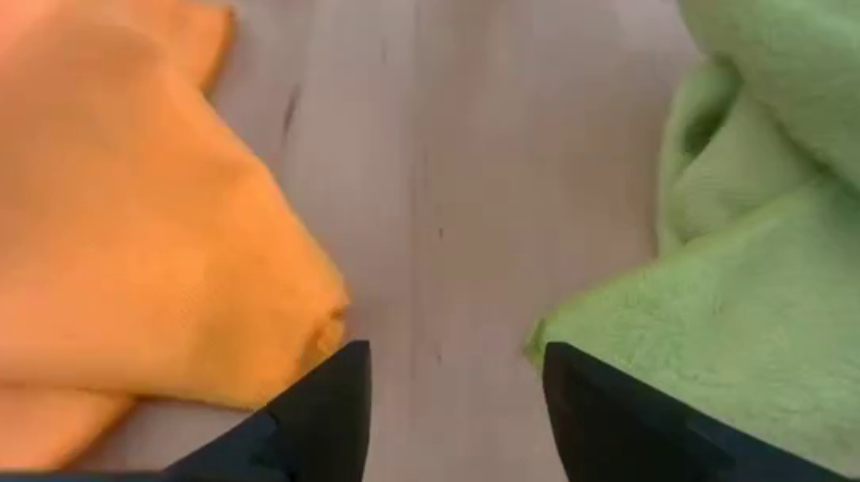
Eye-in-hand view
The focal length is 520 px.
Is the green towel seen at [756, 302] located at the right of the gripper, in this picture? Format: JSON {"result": true}
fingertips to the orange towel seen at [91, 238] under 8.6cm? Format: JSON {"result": false}
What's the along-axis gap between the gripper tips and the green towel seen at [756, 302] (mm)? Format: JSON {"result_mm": 57}
